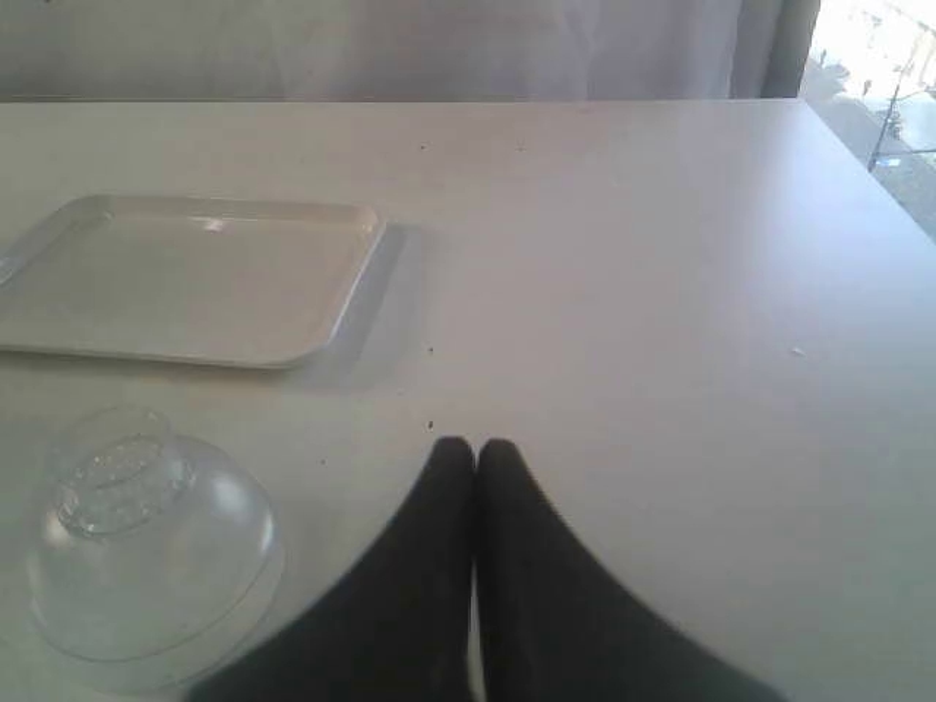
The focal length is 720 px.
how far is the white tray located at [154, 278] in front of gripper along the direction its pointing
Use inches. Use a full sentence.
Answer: In the pointing direction, the distance still to close between the jaws and the white tray located at [154, 278] is 13.3 in.
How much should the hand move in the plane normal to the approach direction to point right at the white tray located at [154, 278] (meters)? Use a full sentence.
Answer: To center the white tray located at [154, 278] on the tool axis, the gripper moves 0.193 m left and 0.061 m down.
